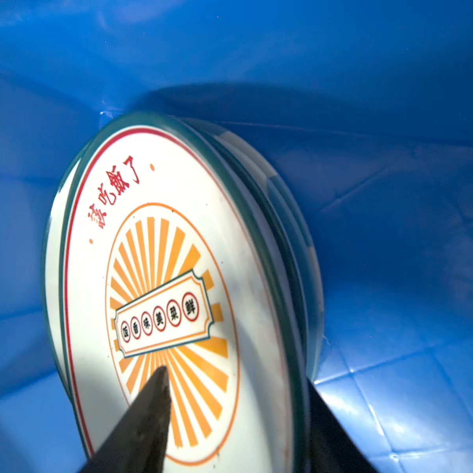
<question>Is the bright blue plastic bin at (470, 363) positioned less than 5.2 centimeters from the arm's fingertips?</question>
<answer>no</answer>
